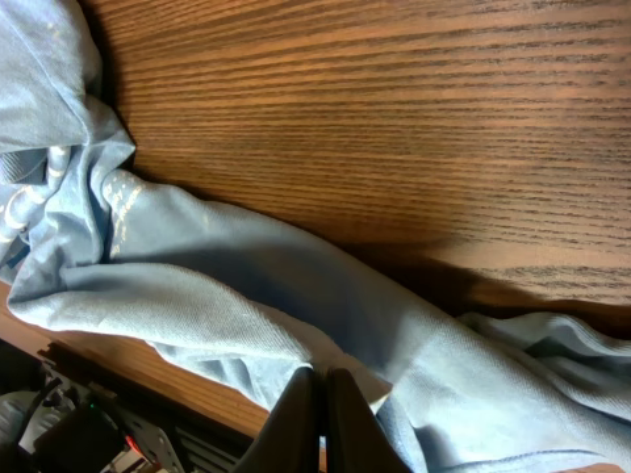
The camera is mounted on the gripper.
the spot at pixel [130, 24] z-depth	20.1 centimeters
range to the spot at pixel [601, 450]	14.4 centimeters
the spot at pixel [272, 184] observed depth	20.1 centimeters
